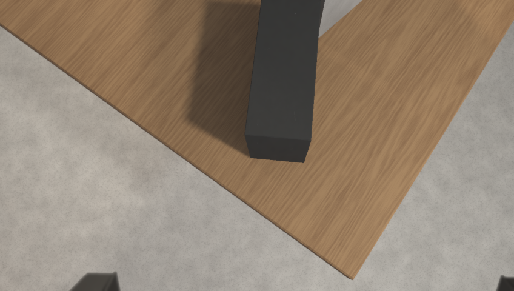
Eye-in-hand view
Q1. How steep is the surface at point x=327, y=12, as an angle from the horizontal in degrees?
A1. 90

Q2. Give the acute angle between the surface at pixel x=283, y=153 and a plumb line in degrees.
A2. 0

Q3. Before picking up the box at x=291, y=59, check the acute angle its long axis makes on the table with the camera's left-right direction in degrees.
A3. 84

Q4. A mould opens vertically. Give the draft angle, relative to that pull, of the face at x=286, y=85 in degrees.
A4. 90

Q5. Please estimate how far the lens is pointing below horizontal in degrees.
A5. 73

